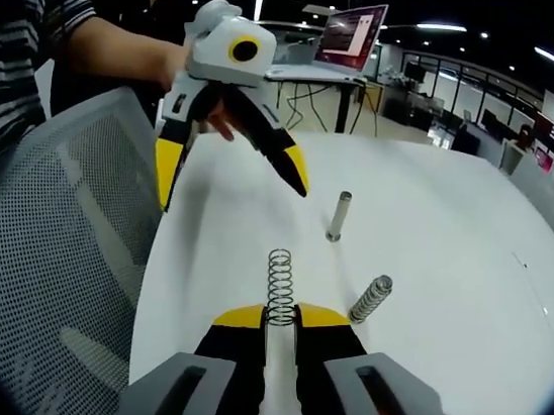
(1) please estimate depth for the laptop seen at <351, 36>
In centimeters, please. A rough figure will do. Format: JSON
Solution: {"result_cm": 46}
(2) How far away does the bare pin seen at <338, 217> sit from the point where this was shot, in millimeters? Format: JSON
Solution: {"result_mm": 212}
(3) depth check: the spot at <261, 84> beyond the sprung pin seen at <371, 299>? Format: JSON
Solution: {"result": true}
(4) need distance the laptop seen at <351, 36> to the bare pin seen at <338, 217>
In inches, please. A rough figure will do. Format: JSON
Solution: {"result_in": 24}
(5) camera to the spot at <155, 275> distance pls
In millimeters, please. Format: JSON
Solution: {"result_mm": 178}
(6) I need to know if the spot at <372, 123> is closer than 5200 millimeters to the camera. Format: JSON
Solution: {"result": true}
